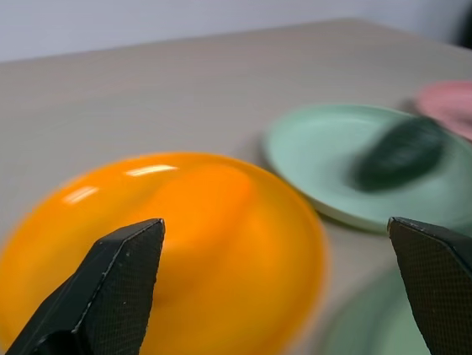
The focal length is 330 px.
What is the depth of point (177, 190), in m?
0.212
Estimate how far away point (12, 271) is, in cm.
19.0
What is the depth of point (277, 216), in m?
0.239
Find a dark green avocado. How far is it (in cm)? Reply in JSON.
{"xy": [411, 148], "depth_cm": 25.5}
